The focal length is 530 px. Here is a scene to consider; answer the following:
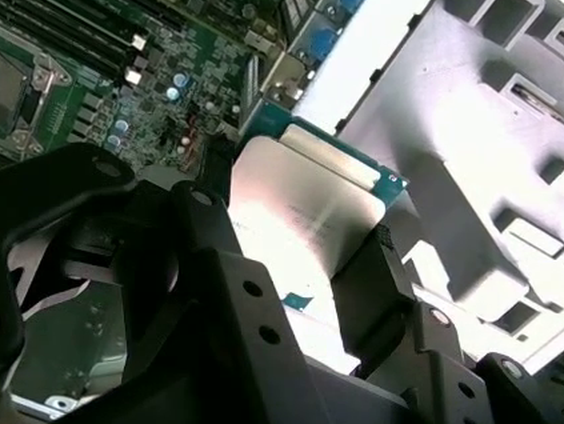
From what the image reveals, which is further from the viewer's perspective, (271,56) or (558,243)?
(558,243)

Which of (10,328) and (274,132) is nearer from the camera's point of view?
(10,328)

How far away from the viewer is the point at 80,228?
0.10 meters

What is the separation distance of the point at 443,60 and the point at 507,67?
0.131 feet

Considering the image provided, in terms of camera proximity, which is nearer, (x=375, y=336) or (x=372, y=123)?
(x=375, y=336)

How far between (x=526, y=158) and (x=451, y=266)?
14.3 centimetres

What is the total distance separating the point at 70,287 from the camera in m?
0.10

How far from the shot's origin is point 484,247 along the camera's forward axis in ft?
0.92

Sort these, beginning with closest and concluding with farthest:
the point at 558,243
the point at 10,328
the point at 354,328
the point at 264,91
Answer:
1. the point at 10,328
2. the point at 354,328
3. the point at 264,91
4. the point at 558,243

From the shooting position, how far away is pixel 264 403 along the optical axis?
66 mm

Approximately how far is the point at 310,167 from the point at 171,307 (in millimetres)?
68

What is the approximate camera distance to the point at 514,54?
13.61 inches

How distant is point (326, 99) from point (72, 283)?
11.7 centimetres

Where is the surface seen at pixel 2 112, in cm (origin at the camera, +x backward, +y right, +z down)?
(-33.1, -18.1, -6.4)

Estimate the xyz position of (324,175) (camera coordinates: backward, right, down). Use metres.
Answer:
(-0.150, 0.012, -0.010)

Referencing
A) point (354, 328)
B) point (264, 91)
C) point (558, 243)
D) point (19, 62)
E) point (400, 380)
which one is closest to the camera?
point (400, 380)

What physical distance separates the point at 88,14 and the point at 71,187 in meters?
0.25

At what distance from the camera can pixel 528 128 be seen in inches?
14.77

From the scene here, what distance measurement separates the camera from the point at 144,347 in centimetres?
9.5

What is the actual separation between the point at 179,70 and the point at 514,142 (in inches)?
9.15

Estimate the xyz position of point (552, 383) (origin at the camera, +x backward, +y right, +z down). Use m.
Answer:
(-1.534, 0.771, 0.491)

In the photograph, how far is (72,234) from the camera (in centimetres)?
10.0

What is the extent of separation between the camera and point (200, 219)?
0.343 ft
